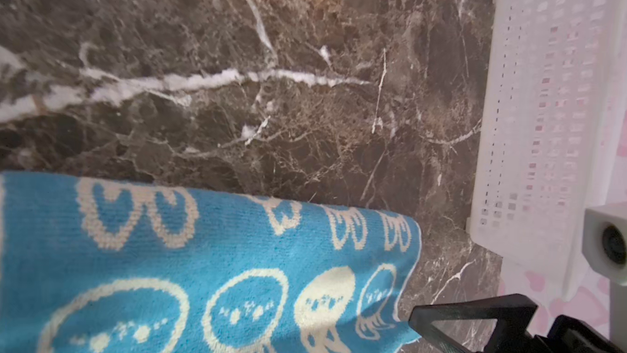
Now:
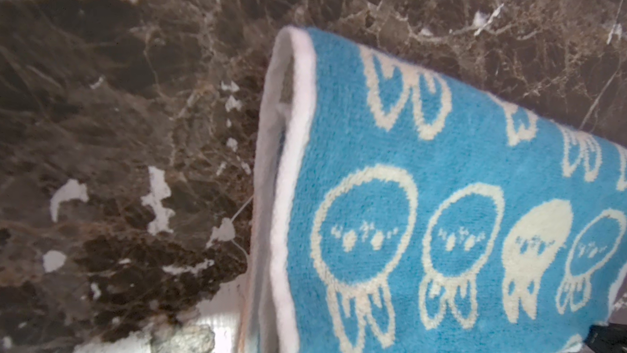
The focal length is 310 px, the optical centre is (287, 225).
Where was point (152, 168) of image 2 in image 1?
out of view
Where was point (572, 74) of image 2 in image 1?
[346, 160]
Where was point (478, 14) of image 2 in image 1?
[246, 127]
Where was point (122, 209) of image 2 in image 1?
out of view
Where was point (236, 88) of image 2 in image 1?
out of view
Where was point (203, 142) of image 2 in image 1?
out of view
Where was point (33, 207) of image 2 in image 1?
out of view
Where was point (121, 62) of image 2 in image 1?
out of view
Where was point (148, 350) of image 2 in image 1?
out of view
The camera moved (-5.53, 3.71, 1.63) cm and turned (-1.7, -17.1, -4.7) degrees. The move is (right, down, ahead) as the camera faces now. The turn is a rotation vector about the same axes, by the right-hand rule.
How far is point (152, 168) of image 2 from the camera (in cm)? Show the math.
Match in image 1: out of view, so can't triangulate
Depth ≈ 9.8 cm
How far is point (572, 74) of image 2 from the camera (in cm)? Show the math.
Match in image 1: (346, 160)
Lens distortion: small, but non-square pixels can throw off triangulation
Depth ≈ 17.2 cm
